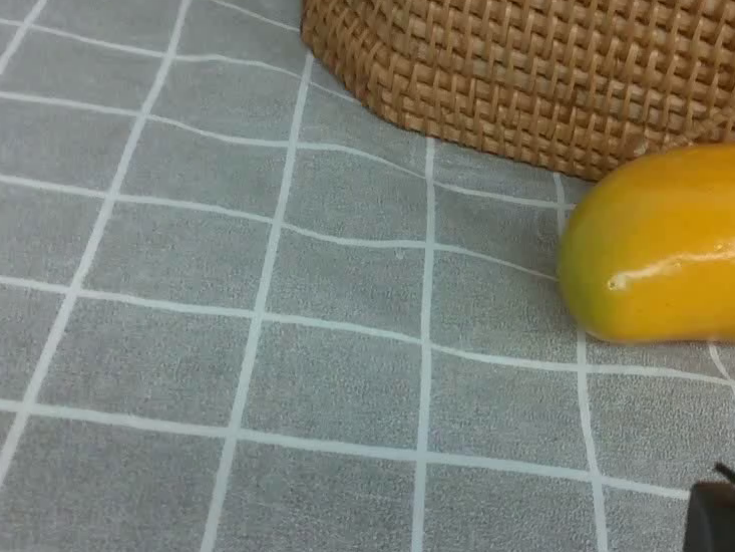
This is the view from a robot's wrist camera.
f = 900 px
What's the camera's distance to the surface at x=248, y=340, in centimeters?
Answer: approximately 25.4 cm
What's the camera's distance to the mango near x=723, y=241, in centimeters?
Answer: approximately 24.5 cm
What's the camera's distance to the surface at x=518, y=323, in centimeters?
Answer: approximately 27.9 cm
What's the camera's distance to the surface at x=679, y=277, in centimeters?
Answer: approximately 24.2 cm
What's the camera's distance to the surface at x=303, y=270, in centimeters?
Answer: approximately 27.7 cm
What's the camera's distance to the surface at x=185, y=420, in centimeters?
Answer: approximately 23.1 cm
